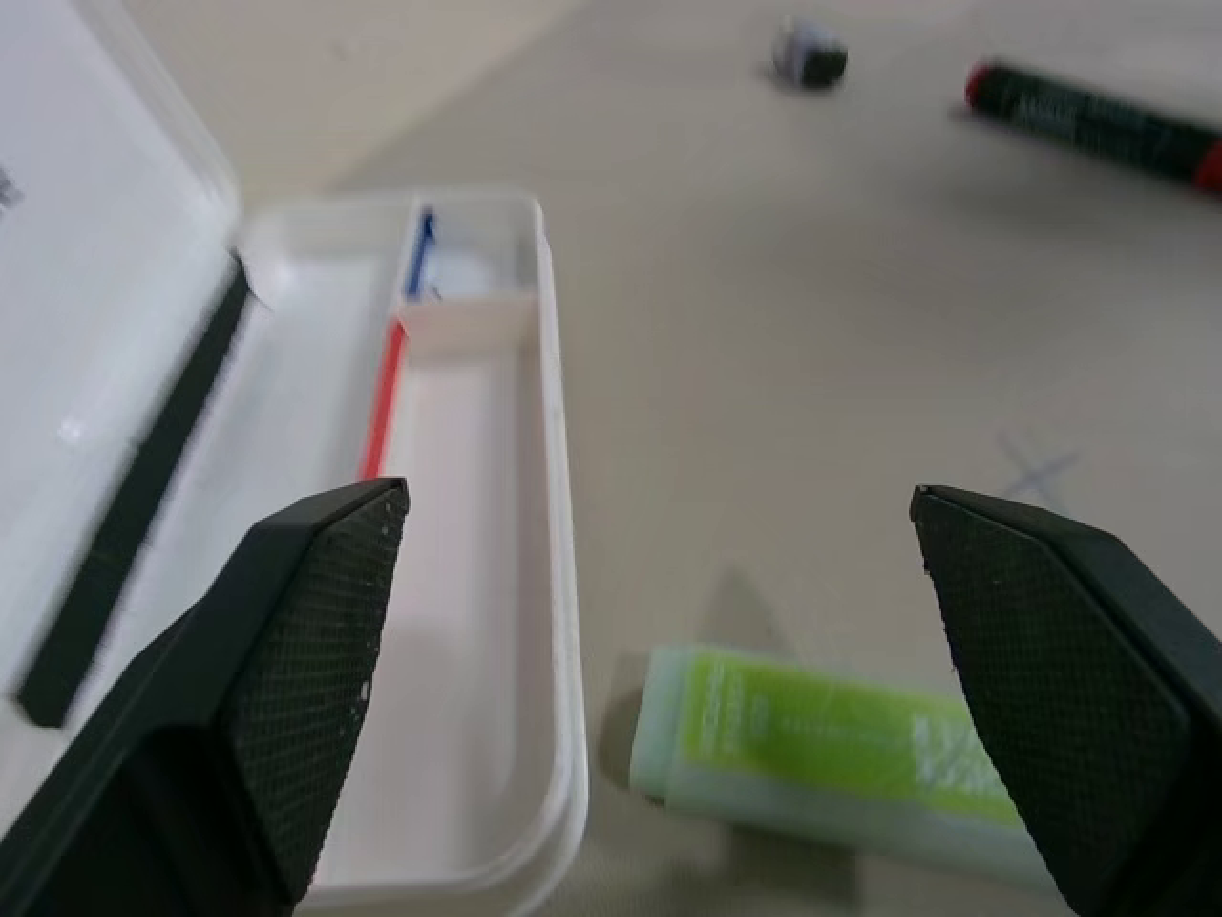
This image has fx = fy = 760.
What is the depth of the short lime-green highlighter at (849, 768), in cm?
12.2
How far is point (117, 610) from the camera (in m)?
0.135
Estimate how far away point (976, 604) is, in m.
0.088
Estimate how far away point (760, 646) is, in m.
0.130
